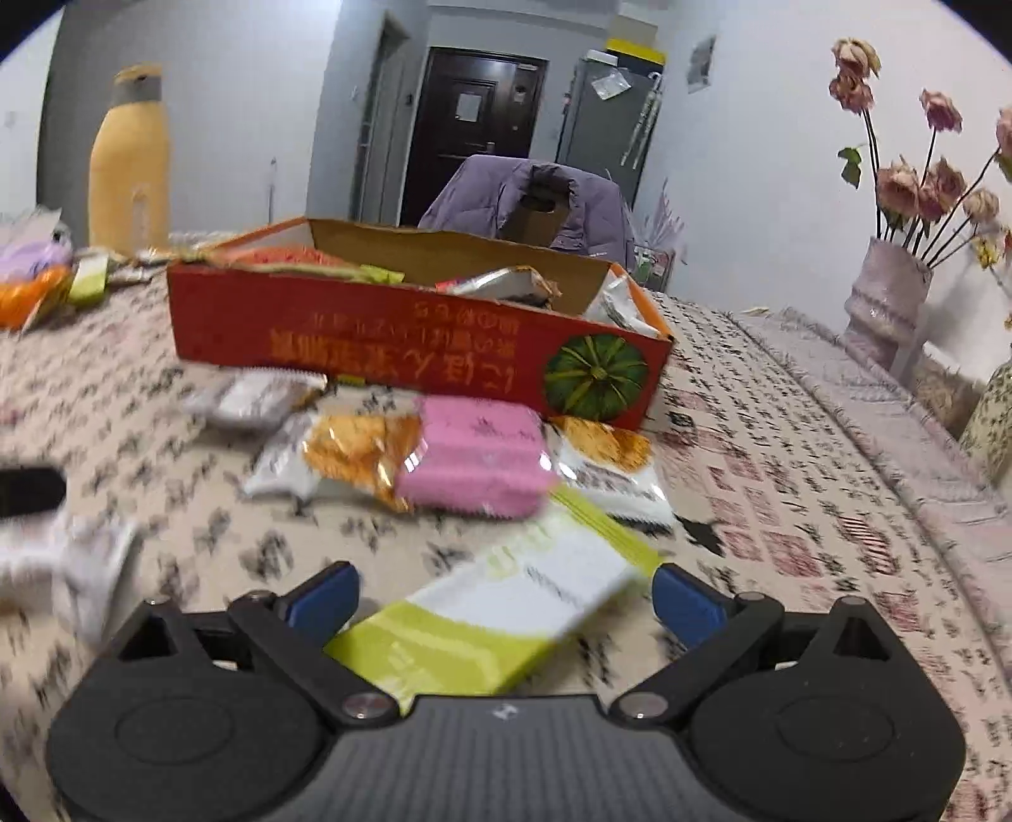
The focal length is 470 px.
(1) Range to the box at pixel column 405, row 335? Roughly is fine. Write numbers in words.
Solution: Twenty-five centimetres
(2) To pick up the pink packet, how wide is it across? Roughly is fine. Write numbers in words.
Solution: Six centimetres
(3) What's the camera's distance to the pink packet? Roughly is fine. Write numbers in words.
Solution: Twenty-one centimetres
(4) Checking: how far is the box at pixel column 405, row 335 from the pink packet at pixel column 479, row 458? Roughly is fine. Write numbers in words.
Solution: Nine centimetres
